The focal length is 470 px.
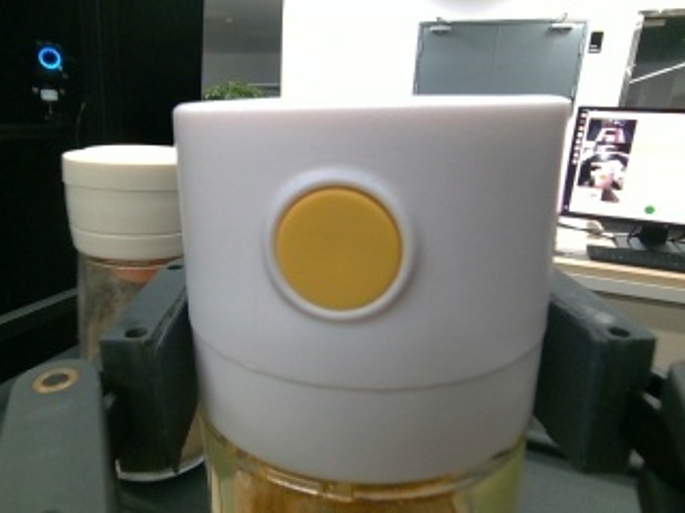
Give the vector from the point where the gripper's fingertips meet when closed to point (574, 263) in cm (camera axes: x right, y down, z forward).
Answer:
(67.1, 1.5, 128.3)

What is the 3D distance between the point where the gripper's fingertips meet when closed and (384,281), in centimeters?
5.1

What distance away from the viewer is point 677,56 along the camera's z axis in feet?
9.65

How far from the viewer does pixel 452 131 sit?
5.8 cm

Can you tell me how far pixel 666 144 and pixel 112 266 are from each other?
1.71m

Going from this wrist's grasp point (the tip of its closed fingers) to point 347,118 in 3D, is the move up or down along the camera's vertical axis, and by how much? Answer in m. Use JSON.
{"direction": "up", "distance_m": 0.023}

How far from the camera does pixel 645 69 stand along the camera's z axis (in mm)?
3004

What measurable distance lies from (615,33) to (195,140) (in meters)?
3.68

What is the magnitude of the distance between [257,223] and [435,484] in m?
0.05

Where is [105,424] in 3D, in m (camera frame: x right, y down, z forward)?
(-0.033, 0.023, 0.062)

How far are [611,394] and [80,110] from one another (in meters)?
1.66

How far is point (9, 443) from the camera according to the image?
2.24 inches

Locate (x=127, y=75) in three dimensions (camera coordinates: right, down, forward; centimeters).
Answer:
(-67.9, -57.2, 142.4)

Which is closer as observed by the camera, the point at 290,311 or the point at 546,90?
the point at 290,311

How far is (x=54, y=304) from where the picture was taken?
302mm

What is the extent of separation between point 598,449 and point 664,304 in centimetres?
152.0

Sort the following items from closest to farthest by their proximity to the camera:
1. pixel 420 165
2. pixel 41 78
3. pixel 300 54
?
1. pixel 420 165
2. pixel 41 78
3. pixel 300 54

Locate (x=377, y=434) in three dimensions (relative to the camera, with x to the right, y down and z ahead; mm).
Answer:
(5, 26, 69)

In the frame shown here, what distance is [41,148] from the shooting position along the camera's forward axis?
1.31 metres

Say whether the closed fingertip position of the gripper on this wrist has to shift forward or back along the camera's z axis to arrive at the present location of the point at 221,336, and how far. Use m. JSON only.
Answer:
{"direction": "back", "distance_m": 0.041}

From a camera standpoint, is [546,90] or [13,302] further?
[546,90]

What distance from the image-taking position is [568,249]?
59.90 inches

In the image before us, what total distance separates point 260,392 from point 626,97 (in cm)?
364.8

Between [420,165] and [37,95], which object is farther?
[37,95]

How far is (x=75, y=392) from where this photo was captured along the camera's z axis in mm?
66

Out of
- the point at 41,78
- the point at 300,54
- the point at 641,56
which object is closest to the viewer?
the point at 41,78

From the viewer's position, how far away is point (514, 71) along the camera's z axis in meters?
3.19
